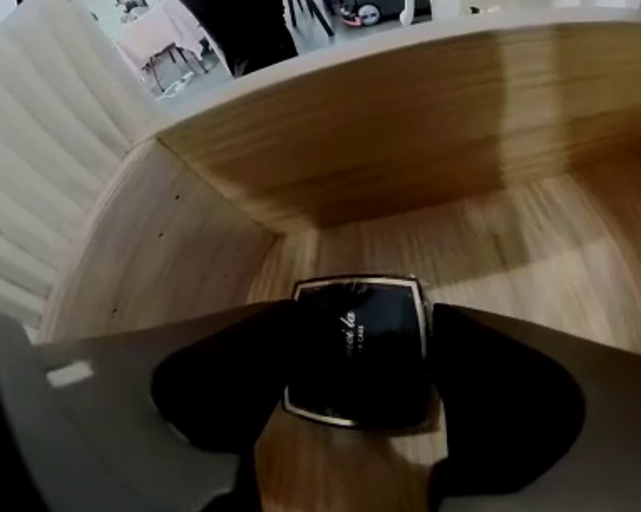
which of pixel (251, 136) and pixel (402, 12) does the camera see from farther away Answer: pixel (402, 12)
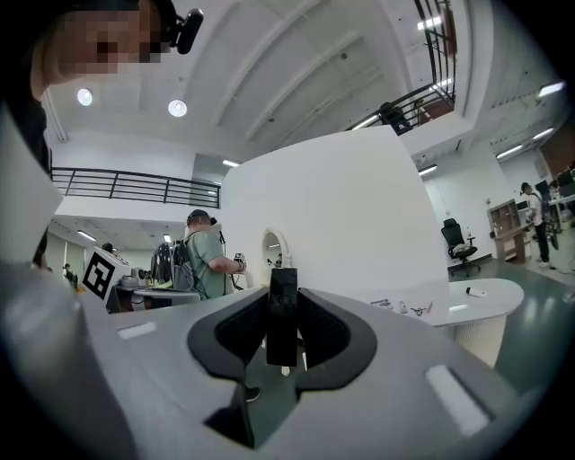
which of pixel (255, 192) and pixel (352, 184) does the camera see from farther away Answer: pixel (255, 192)
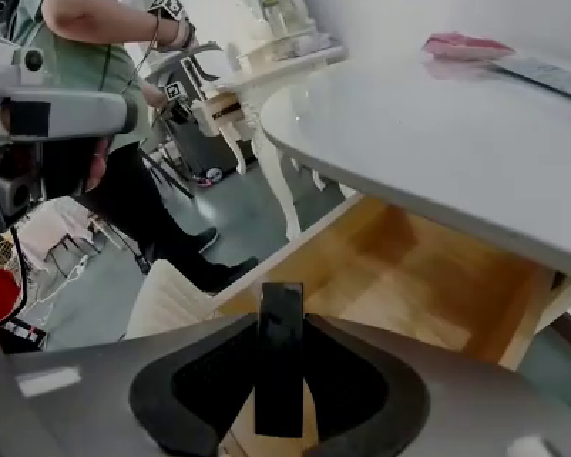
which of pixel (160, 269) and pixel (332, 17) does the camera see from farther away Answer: pixel (332, 17)
